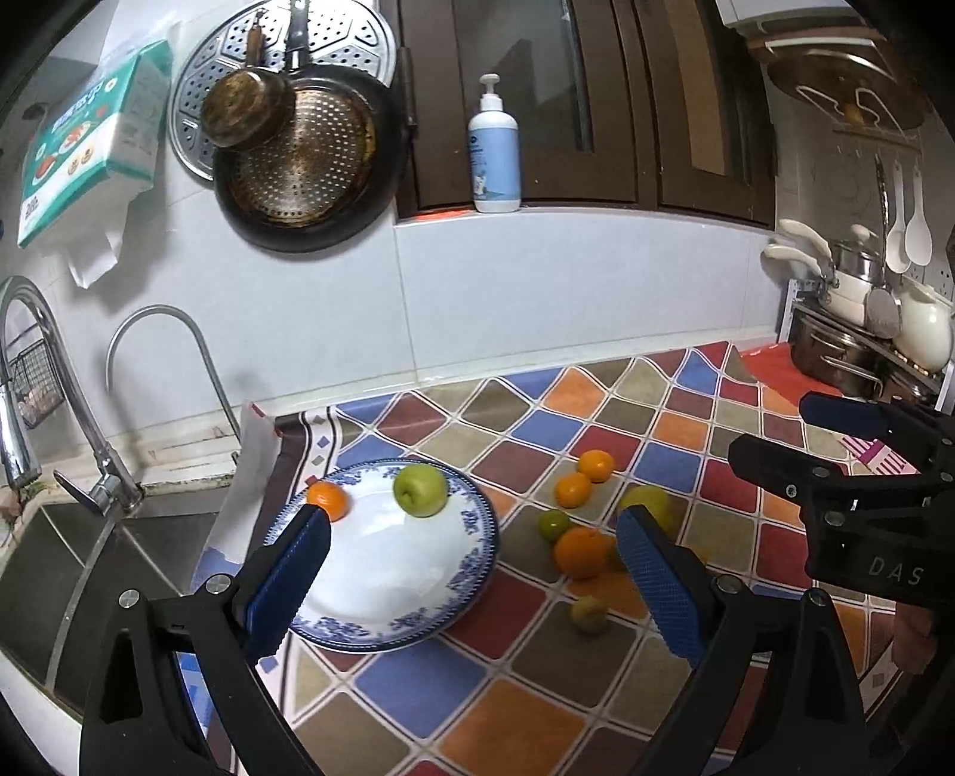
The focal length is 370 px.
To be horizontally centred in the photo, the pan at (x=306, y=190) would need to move right.
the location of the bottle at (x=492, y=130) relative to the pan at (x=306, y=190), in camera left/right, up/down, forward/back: 19cm to the right, 10cm up and 4cm forward
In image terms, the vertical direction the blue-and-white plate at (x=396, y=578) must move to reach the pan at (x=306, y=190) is up.
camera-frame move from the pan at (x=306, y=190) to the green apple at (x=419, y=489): 12cm to the right, 29cm down and 1cm forward
